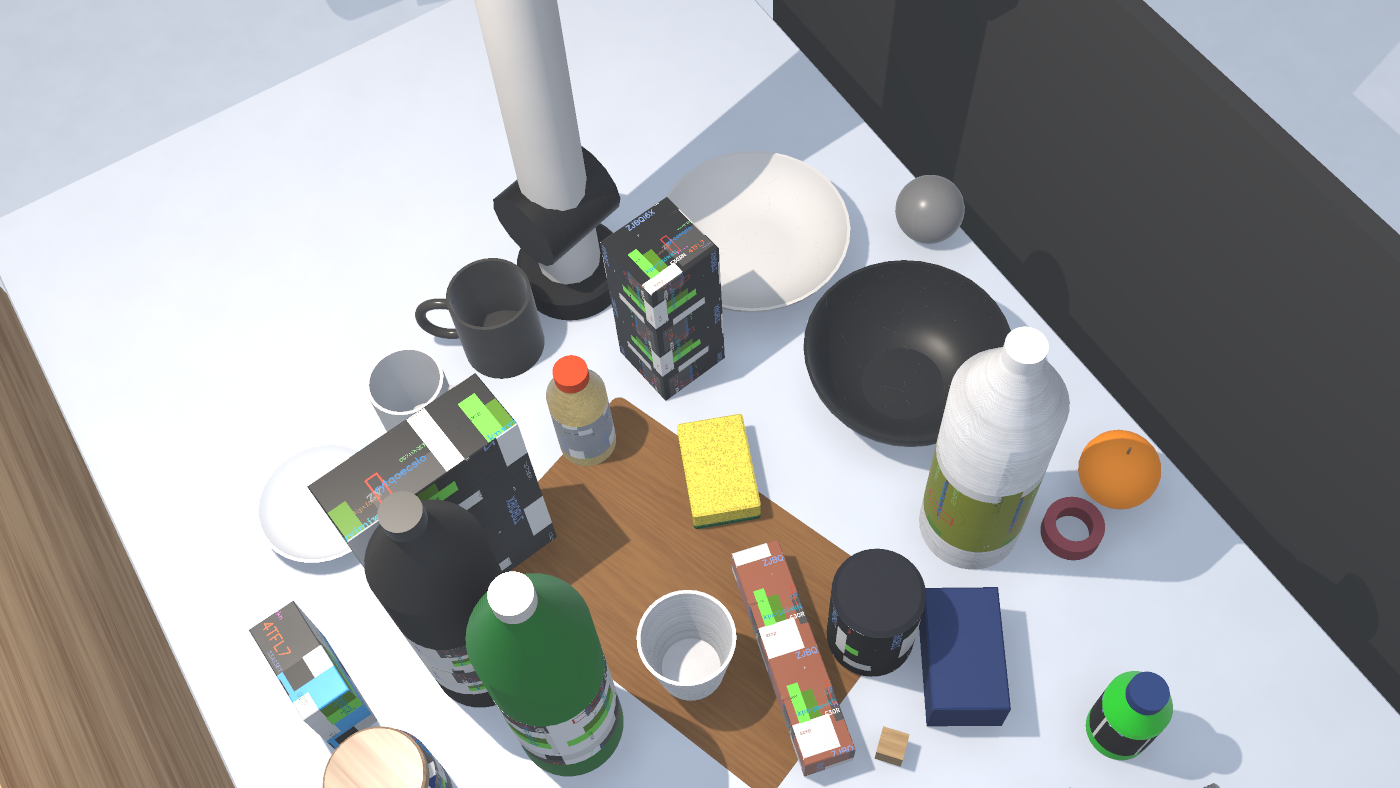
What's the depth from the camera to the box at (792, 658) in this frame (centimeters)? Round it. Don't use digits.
one hundred fourteen centimetres
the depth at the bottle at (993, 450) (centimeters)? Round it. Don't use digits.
one hundred one centimetres
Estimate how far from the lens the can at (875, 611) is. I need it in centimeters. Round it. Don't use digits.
one hundred eight centimetres
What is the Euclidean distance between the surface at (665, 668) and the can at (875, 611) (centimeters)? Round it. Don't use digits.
twenty centimetres
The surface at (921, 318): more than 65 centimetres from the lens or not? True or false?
true
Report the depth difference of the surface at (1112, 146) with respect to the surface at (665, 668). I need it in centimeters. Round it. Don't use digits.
twenty centimetres
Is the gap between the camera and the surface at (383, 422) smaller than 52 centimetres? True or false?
false
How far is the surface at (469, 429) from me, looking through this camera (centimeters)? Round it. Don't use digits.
one hundred four centimetres
